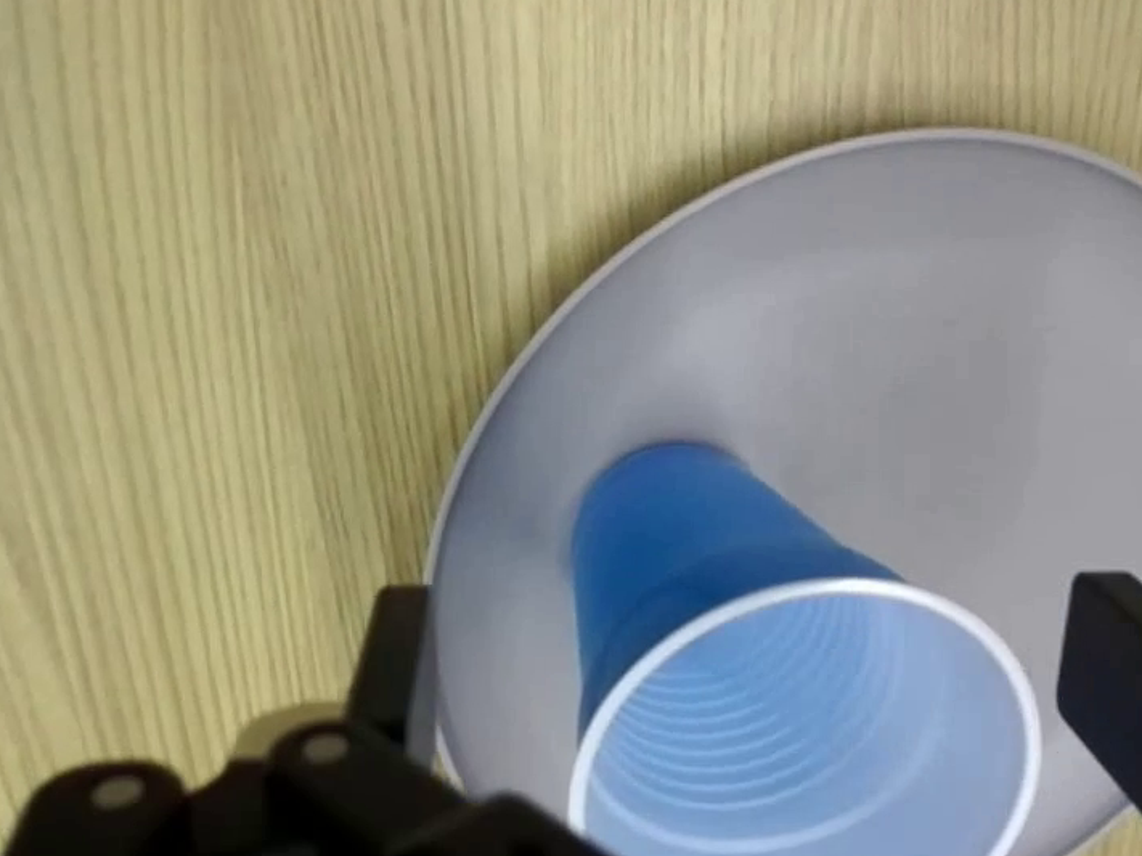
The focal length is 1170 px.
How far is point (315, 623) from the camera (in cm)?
32.9
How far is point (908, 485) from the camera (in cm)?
34.0
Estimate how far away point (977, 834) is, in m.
0.240
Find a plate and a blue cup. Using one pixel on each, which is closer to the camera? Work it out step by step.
Plate: at (937, 317), depth ≈ 32.0 cm
Blue cup: at (808, 718), depth ≈ 27.3 cm
Compare the depths: 27.3 < 32.0
Closer: blue cup
